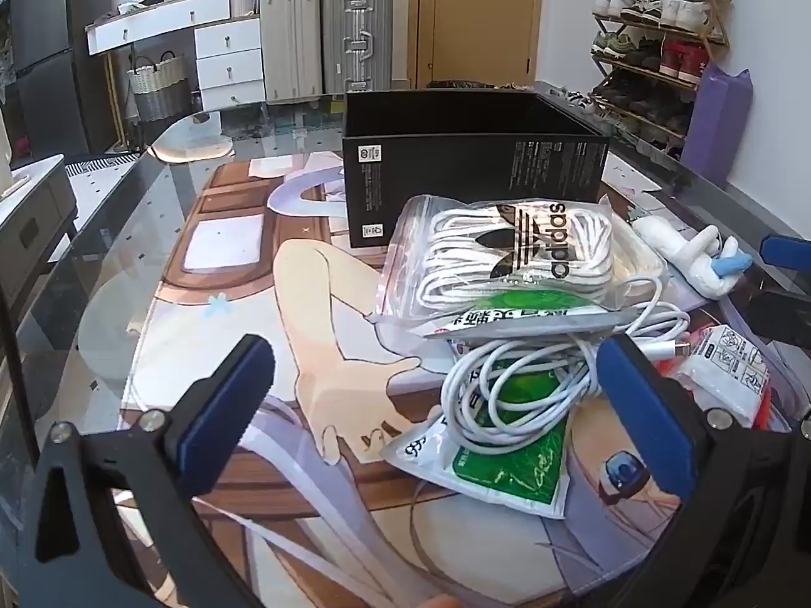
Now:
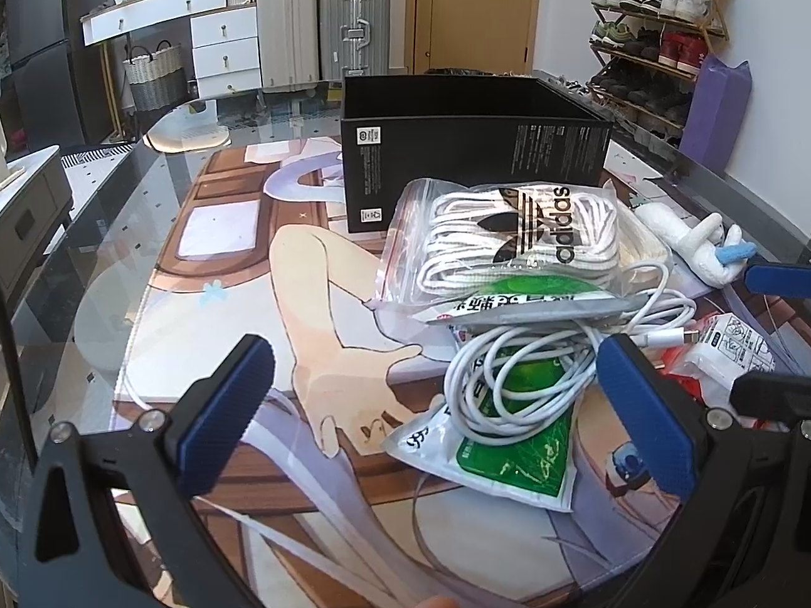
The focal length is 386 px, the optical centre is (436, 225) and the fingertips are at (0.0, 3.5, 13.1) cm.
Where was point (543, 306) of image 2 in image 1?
[537, 321]
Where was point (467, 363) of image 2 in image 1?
[463, 375]
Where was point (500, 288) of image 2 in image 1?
[496, 302]
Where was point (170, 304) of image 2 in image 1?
[176, 316]
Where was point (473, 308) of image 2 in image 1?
[470, 322]
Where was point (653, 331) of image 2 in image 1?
[646, 343]
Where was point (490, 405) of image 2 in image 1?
[485, 416]
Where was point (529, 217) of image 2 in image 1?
[525, 233]
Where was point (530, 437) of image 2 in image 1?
[524, 446]
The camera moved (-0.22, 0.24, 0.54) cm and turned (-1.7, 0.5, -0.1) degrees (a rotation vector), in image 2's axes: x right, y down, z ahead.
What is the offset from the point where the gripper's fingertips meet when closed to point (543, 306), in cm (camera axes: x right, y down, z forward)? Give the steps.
Same point in image 1: (537, 321)
Lens distortion: small
With the camera's turn undone = (537, 321) rotated by (1.7, -0.5, 0.1) degrees = (533, 309)
Disparity in x = 533 − 543 = -10 px
Pixels from centre = 533 − 436 = 97 px
Depth = (focal length × move right − pixels from centre × move ahead) ÷ disparity = (386 × (-0.22) − 97 × 0.54) ÷ (-10) = (-84.92 − 52.38) ÷ (-10) = -137.3 ÷ (-10) = 13.7 cm
Right of the camera ≈ 3.9 cm
Down from the camera ≈ 3.0 cm
Offset = (right, down, depth) − fingertips = (3.9, 3.0, 13.7) − (0.0, 3.5, 13.1) = (3.9, -0.5, 0.6) cm
Between the fingers? maybe
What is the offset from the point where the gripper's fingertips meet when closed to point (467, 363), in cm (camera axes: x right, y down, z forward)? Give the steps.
Same point in image 1: (463, 375)
Lens distortion: small
With the camera's turn undone = (463, 375) rotated by (1.7, -0.5, 0.1) degrees = (459, 362)
Disparity in x = 459 − 467 = -8 px, too small to triangulate
Depth ≈ 12.8 cm
Right of the camera ≈ 1.1 cm
Down from the camera ≈ 4.8 cm
Offset = (right, down, depth) − fingertips = (1.1, 4.8, 12.8) − (0.0, 3.5, 13.1) = (1.1, 1.3, -0.3) cm
Between the fingers? maybe
